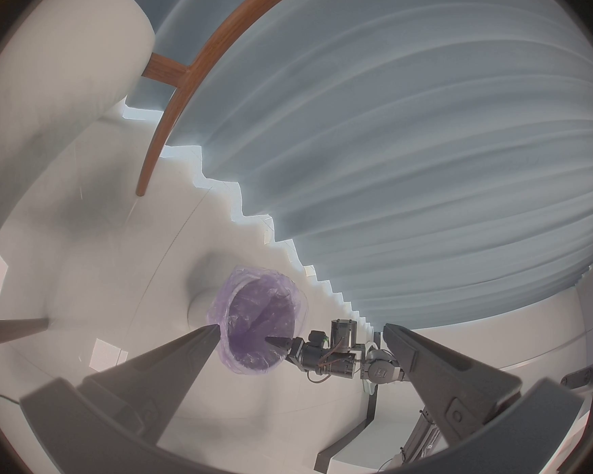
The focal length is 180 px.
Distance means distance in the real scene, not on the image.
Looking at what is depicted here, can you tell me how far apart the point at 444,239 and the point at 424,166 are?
355 millimetres

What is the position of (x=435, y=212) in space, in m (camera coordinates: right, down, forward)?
(0.517, -0.094, 0.548)

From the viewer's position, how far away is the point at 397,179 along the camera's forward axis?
526 mm

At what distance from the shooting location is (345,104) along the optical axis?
0.379 meters

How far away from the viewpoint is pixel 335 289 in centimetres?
117.5

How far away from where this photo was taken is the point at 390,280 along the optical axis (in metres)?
0.937

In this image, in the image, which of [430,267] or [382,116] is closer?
[382,116]

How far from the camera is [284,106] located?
0.379 m

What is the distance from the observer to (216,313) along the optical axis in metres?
0.320

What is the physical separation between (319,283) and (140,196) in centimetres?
102.2

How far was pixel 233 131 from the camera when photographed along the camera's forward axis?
1.606ft

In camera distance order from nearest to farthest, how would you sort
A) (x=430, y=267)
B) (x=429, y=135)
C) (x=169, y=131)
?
(x=169, y=131) < (x=429, y=135) < (x=430, y=267)

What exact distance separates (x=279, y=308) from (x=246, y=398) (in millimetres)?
421

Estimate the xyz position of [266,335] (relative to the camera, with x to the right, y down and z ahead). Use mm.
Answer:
(-75, 242, 392)

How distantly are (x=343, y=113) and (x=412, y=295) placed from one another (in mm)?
1130

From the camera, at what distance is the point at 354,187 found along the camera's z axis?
0.612 metres

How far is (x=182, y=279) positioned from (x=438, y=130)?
2.654ft

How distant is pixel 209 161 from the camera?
0.539 meters

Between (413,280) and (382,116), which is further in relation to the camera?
(413,280)

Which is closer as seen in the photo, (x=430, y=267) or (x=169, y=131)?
(x=169, y=131)

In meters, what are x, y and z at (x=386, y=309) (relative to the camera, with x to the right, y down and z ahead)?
(0.740, 0.597, 1.280)

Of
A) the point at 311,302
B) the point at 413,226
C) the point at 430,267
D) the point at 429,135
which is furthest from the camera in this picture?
the point at 311,302

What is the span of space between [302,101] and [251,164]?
29.2 centimetres
